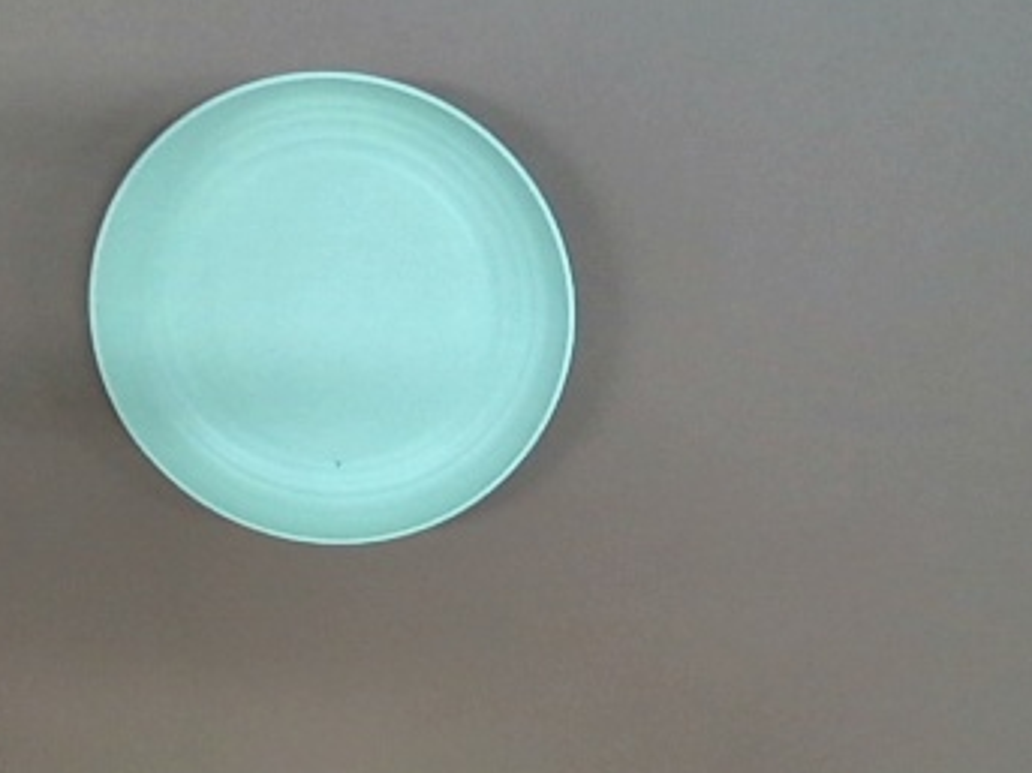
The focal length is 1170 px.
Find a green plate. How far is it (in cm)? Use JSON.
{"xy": [335, 284], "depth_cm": 54.8}
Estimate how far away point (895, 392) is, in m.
0.55
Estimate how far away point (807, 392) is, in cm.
55.5
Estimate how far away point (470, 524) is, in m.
0.60
